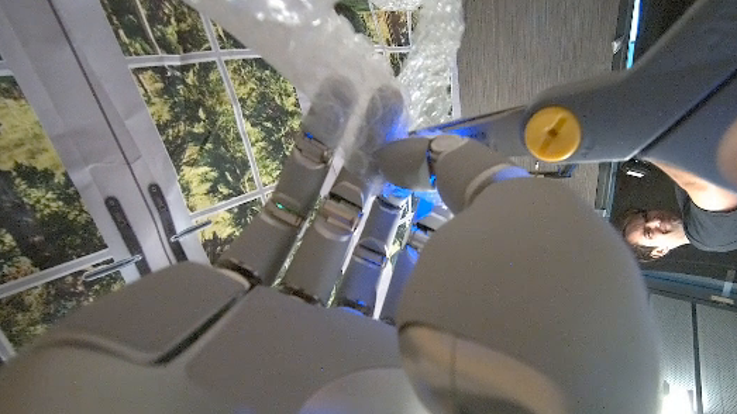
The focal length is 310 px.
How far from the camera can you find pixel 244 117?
1.764 ft

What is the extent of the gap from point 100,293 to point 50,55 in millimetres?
257

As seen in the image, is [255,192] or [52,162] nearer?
[52,162]

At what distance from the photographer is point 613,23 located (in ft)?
4.588

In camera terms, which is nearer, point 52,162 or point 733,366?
point 52,162

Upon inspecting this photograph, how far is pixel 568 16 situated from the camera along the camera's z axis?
150.1 cm

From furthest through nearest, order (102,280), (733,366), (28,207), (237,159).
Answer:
(733,366) > (237,159) > (102,280) > (28,207)

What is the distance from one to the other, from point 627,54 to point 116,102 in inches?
74.12

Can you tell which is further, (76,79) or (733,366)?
(733,366)

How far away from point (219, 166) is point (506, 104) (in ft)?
5.841

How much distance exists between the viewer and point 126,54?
1.438ft

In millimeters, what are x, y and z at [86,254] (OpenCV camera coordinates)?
(-341, 56, 415)

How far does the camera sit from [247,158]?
1.790 ft

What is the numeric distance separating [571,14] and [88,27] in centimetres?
181.8

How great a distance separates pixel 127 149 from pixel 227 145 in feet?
0.404

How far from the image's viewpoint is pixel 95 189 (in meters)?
0.419

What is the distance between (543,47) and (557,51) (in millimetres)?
74

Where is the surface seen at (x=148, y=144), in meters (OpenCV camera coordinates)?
(-0.287, -0.074, 0.452)

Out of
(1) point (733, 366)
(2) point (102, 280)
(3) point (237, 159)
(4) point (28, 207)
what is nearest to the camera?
(4) point (28, 207)

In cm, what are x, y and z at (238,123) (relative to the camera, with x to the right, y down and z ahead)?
(-20.2, -12.0, 53.1)

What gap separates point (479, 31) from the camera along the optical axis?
179.7cm

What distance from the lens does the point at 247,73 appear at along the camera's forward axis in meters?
0.539

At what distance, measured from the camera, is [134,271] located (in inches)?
17.62
